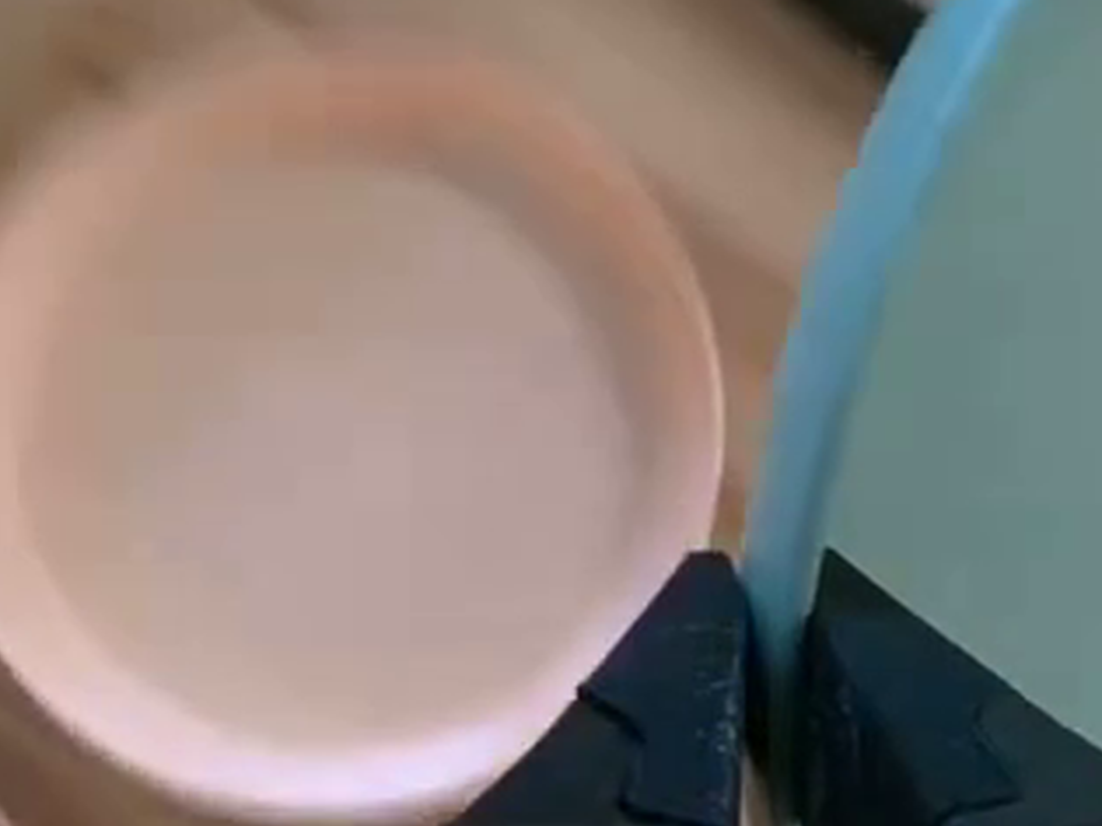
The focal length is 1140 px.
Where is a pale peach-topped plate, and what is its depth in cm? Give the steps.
Pixel: (334, 435)
Edges: (57, 713), (570, 120)
Apparent size = sqrt((570 - 57)^2 + (713 - 120)^2) = 784 px
Actual size: about 19.9 cm
Depth = focal length * actual size / apparent size = 1140 * 19.9 / 784 = 28.9 cm
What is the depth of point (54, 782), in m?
0.28
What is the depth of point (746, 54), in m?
0.33
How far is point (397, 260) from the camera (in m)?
0.30
